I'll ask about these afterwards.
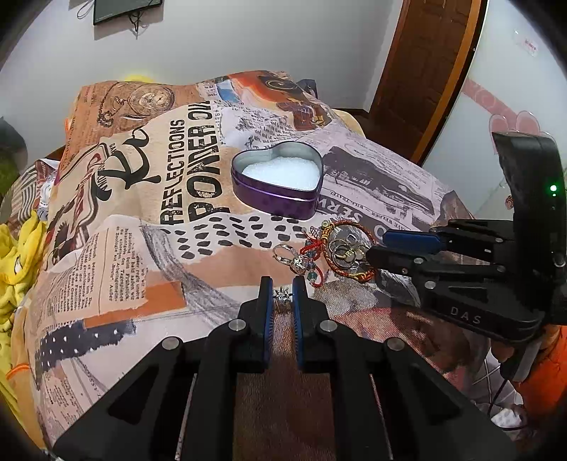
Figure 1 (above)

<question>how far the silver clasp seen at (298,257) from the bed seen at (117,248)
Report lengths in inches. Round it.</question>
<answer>It comes to 6 in.</answer>
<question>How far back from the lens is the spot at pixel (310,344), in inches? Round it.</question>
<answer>3 in or so.</answer>
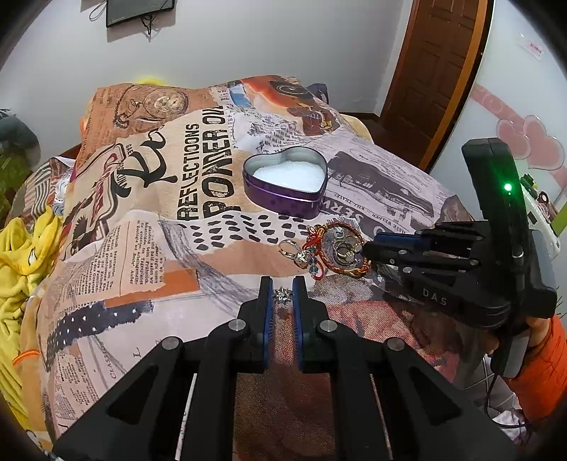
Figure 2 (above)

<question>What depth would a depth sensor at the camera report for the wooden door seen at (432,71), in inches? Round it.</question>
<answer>It's roughly 45 in from the lens.</answer>
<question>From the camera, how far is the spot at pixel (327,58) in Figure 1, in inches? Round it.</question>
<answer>Looks like 52 in.</answer>
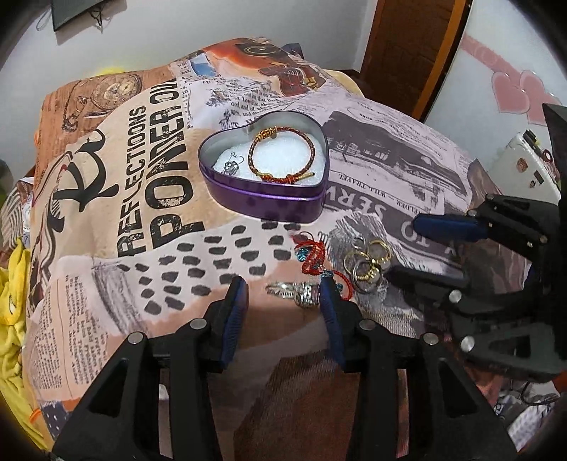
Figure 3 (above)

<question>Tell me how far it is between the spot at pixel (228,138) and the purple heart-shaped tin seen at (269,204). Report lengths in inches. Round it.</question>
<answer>~3 in</answer>
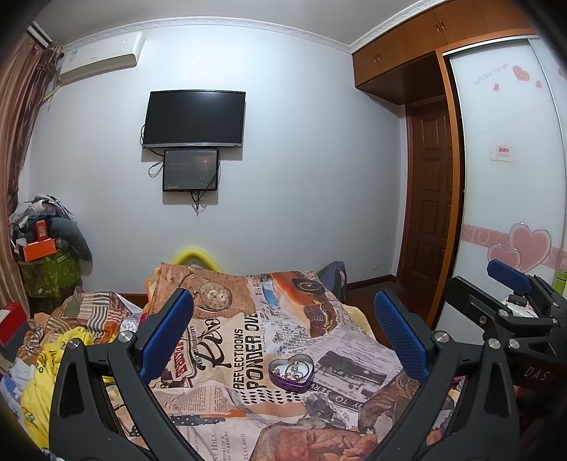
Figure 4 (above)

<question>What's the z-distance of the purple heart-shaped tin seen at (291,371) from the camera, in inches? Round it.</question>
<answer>16 in.</answer>
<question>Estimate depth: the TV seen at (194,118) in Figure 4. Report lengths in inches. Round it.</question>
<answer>Depth: 51 in.</answer>
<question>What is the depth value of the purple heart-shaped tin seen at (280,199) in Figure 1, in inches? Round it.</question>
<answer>Roughly 8 in from the viewpoint.</answer>
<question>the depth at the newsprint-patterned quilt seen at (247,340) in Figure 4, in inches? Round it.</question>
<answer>I'd say 20 in.</answer>
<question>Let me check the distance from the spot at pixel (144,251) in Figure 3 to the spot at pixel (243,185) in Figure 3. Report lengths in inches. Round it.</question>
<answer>approx 3 in</answer>
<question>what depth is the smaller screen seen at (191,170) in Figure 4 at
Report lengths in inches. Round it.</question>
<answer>The camera is 54 in from the smaller screen seen at (191,170) in Figure 4.</answer>
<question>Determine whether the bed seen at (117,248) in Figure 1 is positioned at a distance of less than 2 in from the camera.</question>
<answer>nope</answer>
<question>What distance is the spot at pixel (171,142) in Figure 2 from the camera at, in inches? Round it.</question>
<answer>11 in or so.</answer>
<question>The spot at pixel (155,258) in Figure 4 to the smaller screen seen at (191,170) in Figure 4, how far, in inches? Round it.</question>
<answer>It's about 28 in.</answer>
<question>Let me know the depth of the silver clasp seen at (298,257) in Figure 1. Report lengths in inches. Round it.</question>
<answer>The camera is 7 in from the silver clasp seen at (298,257) in Figure 1.</answer>
